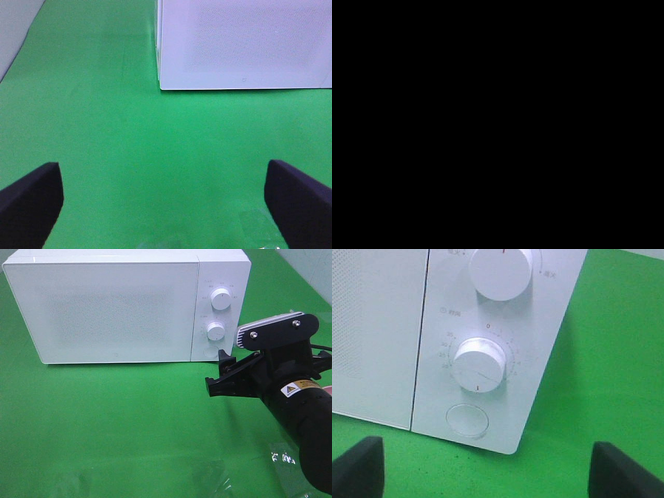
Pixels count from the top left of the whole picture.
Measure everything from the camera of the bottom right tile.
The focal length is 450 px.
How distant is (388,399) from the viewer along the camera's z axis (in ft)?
1.04

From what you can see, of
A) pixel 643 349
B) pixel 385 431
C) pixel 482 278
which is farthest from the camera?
pixel 643 349

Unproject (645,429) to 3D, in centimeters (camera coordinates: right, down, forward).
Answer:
(13.4, 5.1, 41.0)

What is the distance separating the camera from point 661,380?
0.50m

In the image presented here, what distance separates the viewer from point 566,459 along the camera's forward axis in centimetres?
35.0

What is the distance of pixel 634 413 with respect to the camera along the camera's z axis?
42.8 centimetres

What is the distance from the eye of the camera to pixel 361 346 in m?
0.29

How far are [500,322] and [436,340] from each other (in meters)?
0.04

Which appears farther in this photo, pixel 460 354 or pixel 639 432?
pixel 639 432

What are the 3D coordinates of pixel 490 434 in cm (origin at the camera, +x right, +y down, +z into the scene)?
(-0.5, 4.4, 32.0)

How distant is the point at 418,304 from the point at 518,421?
0.10m

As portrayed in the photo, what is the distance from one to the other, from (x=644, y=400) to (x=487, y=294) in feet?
0.88

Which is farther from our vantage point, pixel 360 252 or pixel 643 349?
pixel 643 349

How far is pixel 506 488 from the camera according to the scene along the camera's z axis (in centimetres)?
31.2

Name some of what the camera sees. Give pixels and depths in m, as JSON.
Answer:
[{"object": "button", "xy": [467, 421], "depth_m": 0.317}]

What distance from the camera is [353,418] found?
332 mm

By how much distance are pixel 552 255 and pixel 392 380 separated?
5.47 inches

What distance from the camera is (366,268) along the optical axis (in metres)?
0.26
